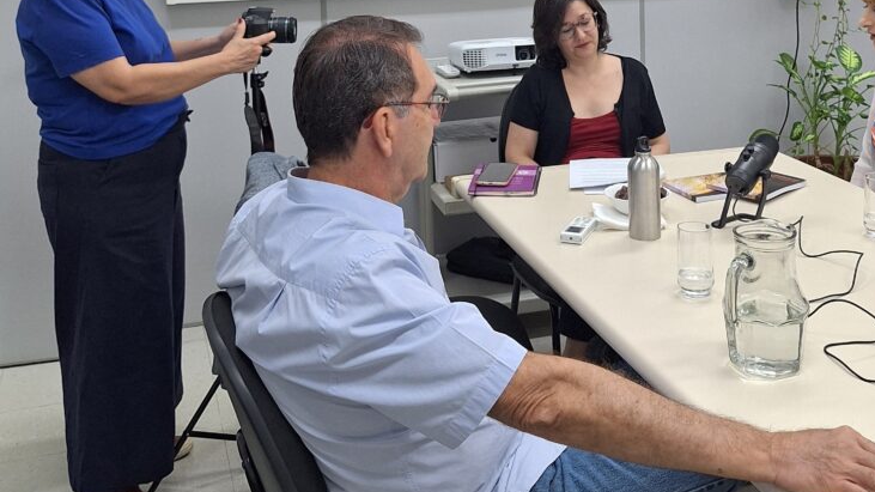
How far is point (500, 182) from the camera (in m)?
3.137
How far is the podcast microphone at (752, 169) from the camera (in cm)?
260.7
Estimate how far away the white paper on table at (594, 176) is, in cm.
317.4
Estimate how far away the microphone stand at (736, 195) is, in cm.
269.3
